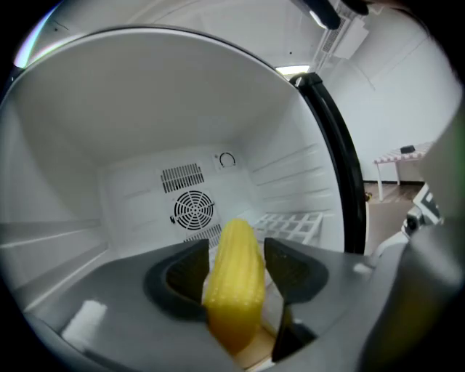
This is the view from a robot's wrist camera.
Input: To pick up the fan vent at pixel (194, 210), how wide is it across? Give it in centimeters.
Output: approximately 8.5 cm
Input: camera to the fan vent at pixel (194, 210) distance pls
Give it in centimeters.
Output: approximately 22.5 cm
